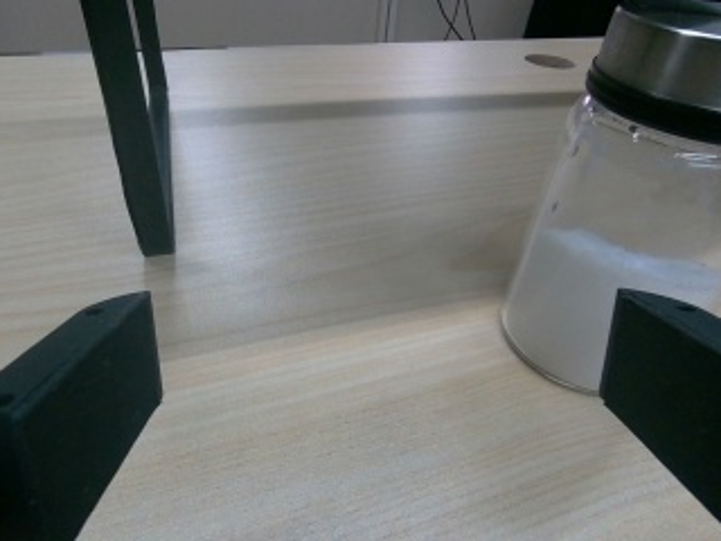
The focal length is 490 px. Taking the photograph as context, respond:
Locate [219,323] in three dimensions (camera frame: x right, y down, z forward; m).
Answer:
(-0.065, 0.024, 0.224)

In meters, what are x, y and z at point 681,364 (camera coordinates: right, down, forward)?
(0.052, 0.015, 0.081)

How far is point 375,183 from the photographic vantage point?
0.344 meters

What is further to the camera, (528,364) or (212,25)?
(212,25)

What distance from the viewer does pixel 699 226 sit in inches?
6.53

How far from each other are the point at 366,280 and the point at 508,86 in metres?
0.376

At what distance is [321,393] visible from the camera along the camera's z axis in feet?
0.655

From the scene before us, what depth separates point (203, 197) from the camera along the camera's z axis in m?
0.313

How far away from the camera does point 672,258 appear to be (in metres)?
0.173

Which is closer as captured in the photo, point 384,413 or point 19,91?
point 384,413

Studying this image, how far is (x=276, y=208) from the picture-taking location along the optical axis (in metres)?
0.307

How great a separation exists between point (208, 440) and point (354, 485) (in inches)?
2.21

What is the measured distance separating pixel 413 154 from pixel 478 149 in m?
0.058

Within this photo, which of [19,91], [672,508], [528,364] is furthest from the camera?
[19,91]

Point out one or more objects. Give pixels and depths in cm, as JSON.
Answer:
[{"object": "jar", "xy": [654, 226], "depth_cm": 17.0}]

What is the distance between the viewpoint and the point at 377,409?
0.196m

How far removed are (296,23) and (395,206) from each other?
1.342m

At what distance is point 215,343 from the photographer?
21.5 centimetres
